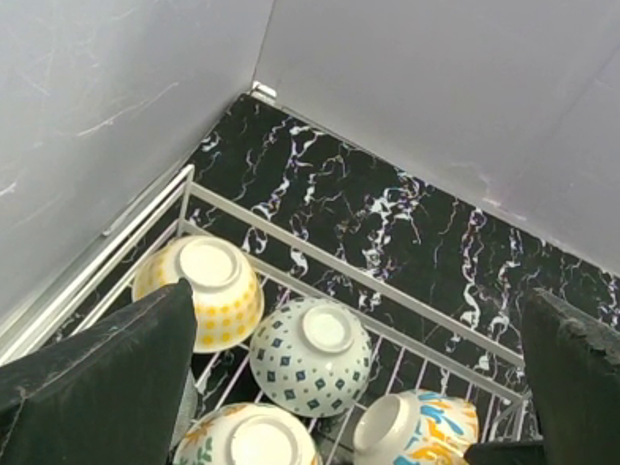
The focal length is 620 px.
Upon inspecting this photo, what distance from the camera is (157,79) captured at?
0.629 m

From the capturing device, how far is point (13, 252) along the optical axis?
1.815 feet

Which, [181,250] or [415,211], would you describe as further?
[415,211]

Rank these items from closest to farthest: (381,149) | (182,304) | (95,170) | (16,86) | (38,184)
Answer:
1. (182,304)
2. (16,86)
3. (38,184)
4. (95,170)
5. (381,149)

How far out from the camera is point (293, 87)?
0.887 metres

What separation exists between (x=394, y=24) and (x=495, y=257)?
33.3cm

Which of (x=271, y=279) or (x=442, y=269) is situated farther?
(x=442, y=269)

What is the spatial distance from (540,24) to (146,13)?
449 mm

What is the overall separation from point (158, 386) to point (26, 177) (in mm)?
436

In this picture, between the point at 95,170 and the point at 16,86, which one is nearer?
the point at 16,86

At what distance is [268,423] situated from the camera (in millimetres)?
484

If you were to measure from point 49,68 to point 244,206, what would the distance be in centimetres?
31.9

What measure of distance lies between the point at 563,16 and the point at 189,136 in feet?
1.545

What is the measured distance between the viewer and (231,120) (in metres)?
0.834

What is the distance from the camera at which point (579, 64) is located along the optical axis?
2.360ft

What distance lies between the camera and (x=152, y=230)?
2.270 feet

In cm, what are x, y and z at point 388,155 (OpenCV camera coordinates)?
(11.3, -11.0, 88.1)

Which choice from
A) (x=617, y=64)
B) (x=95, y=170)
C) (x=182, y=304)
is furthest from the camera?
(x=617, y=64)

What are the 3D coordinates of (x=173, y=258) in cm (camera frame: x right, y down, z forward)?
(-11.8, 2.2, 55.5)

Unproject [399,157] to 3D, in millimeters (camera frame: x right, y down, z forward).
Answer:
(129, -108, 881)

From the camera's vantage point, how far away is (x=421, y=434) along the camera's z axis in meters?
0.469

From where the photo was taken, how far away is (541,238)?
874mm

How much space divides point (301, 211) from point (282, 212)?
0.025 m
